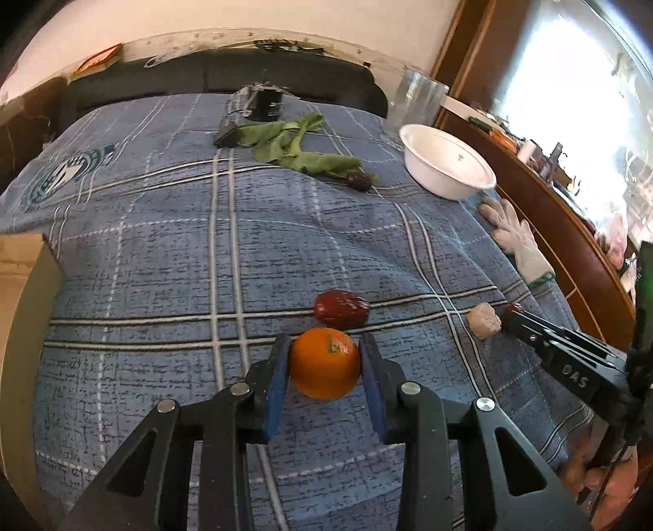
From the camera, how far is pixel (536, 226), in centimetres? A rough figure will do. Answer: 48
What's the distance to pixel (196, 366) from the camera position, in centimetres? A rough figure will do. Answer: 11
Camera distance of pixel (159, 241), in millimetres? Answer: 140
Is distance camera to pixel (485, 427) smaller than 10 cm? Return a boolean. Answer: true
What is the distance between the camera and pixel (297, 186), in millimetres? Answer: 200
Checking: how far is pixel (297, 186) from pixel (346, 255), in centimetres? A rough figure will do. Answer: 8
